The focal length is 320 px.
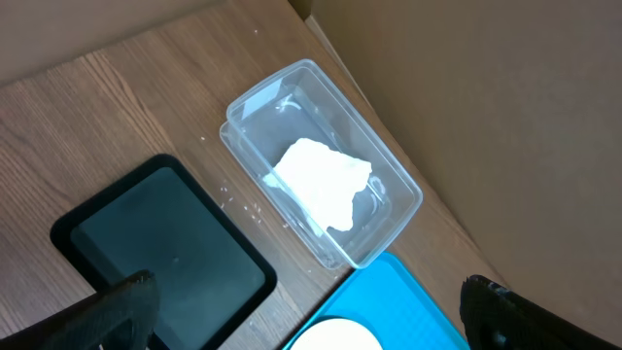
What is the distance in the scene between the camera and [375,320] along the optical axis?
1.842 feet

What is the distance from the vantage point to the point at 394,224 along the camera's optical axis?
0.547 meters

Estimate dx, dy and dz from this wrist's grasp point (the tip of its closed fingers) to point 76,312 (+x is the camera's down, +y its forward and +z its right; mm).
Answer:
(-5, -30, -49)

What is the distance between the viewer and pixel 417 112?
0.620 meters

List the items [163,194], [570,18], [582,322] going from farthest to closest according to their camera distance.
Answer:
[582,322]
[163,194]
[570,18]

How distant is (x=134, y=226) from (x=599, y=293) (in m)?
0.762

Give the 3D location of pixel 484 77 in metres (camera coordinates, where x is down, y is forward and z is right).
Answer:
(-0.152, 0.484, 0.264)

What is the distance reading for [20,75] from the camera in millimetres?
464

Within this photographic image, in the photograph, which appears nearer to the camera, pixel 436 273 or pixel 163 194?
pixel 163 194

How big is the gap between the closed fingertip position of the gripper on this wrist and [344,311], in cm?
49.6

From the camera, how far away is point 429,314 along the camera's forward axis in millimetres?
602

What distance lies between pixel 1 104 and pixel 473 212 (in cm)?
81.8

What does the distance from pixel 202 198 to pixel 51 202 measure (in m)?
0.201

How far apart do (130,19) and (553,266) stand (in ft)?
2.799

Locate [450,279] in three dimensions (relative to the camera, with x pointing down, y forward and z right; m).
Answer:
(0.213, 0.644, 0.281)

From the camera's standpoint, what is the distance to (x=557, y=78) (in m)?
0.411

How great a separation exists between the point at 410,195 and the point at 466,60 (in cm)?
23.4

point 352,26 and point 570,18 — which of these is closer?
point 570,18

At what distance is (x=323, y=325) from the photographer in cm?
51.4

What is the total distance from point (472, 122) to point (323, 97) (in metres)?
0.262

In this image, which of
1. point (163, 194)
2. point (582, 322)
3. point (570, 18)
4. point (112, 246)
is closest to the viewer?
point (570, 18)

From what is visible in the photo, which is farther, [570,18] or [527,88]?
[527,88]

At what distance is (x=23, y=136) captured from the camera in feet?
1.466

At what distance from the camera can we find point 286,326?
19.92 inches

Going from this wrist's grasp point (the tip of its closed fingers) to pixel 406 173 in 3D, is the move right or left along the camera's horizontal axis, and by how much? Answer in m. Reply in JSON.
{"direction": "right", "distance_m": 0.162}

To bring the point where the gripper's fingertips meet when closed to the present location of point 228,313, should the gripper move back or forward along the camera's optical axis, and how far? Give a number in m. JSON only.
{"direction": "forward", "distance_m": 0.381}

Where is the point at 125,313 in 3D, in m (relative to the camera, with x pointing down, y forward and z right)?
(0.034, 0.078, -0.047)
